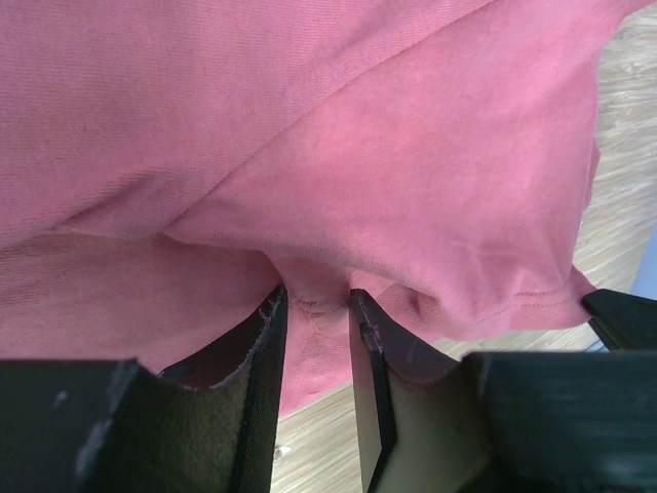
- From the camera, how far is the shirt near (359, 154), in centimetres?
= 13.9
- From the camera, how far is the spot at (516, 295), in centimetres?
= 18.8
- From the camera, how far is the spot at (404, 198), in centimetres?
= 15.7
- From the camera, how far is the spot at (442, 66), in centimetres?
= 14.3
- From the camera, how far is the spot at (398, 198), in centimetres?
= 15.5
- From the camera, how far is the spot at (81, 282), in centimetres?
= 10.7
